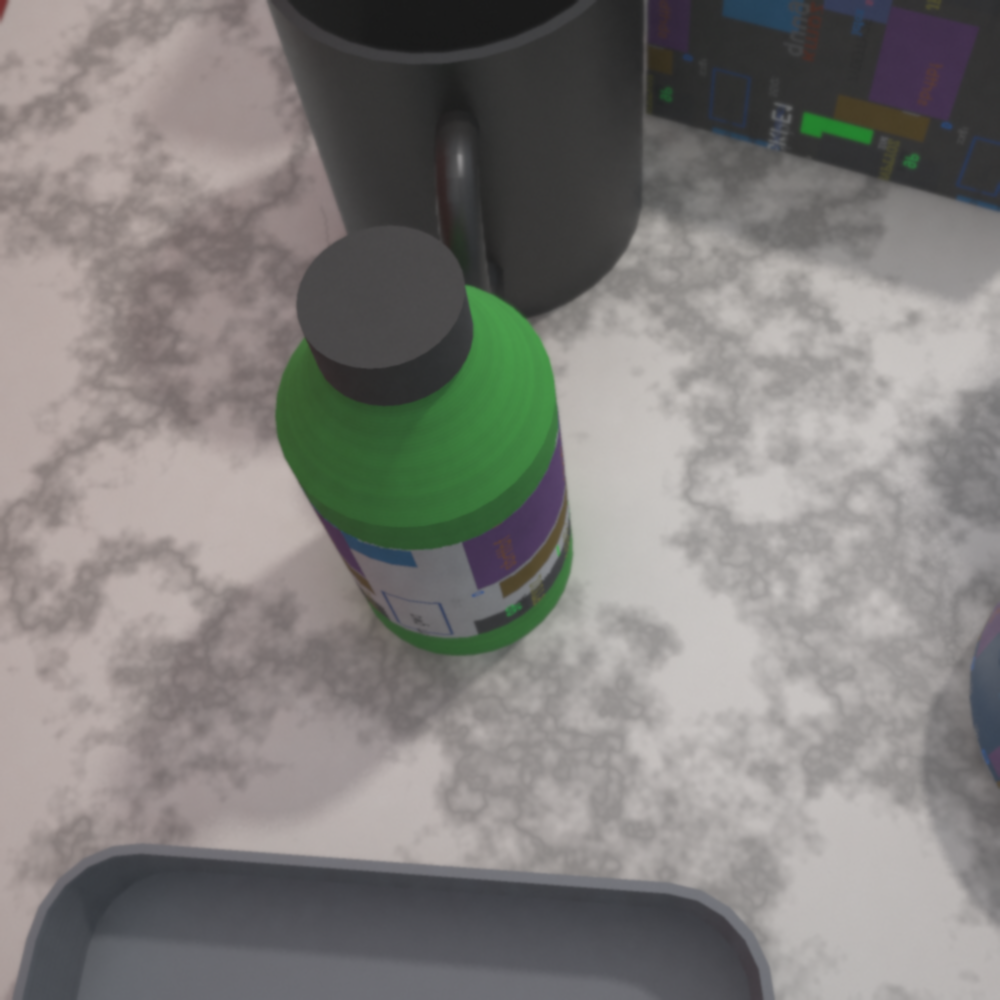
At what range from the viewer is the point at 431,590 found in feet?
0.848

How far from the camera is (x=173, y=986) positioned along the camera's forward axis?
27.1cm

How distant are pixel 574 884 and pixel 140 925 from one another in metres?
0.106

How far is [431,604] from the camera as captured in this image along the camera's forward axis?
26.7 cm

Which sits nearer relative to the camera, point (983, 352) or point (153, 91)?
point (983, 352)

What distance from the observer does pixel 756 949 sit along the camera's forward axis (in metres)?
0.238

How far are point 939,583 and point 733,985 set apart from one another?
0.110 meters

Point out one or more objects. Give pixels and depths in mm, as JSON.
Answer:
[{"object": "bottle", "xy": [428, 442], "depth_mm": 219}]

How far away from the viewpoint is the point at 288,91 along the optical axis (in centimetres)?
38.9

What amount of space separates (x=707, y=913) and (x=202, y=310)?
22.2cm

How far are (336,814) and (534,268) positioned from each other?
0.151 m

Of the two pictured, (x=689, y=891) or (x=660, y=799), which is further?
(x=660, y=799)

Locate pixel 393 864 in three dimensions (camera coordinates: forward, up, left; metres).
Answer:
(0.252, -0.077, 0.023)

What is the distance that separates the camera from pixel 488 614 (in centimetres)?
27.7

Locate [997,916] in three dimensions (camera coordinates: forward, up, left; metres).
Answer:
(0.263, -0.092, -0.110)

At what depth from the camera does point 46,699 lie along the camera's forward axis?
12.10 inches

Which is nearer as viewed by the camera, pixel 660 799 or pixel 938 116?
pixel 660 799

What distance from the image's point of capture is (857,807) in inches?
10.86
